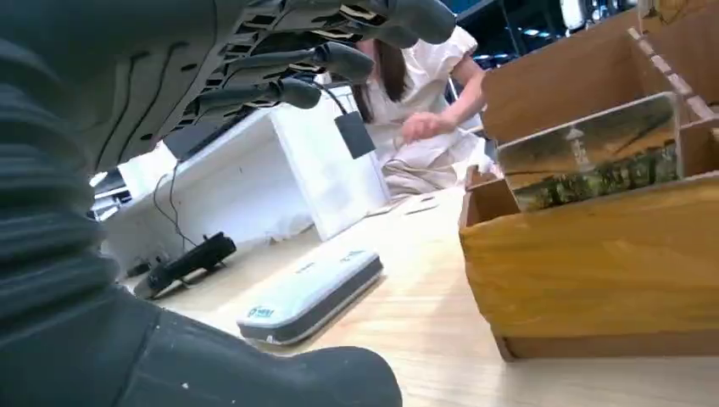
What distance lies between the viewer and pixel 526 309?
6.51 inches

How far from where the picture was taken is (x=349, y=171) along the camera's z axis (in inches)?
26.53

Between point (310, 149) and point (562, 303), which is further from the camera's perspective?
point (310, 149)

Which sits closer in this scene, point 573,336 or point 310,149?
point 573,336

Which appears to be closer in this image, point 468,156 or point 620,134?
point 620,134

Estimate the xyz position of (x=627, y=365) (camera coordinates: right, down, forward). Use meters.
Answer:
(0.110, 0.066, 0.153)

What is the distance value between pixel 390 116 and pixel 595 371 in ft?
3.011

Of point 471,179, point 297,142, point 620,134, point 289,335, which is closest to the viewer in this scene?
point 620,134

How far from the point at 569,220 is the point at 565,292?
33 millimetres

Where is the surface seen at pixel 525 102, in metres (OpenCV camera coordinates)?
(0.118, -0.081, 0.273)

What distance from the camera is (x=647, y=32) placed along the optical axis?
8.36 inches

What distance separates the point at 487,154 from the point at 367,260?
2.478 feet

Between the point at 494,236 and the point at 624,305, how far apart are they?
0.187ft

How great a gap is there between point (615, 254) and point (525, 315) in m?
0.047

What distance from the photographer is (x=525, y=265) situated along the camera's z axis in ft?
0.520

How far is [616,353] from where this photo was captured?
0.157m

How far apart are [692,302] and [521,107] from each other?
7.02 inches

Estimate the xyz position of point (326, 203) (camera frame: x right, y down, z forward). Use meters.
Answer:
(-0.073, -0.011, 0.631)

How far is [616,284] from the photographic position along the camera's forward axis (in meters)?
0.145

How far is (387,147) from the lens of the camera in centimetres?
103.0

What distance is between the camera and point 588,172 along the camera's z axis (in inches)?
5.35

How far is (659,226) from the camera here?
0.132 meters

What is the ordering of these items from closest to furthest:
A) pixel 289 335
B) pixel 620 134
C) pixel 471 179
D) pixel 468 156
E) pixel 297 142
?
1. pixel 620 134
2. pixel 471 179
3. pixel 289 335
4. pixel 297 142
5. pixel 468 156
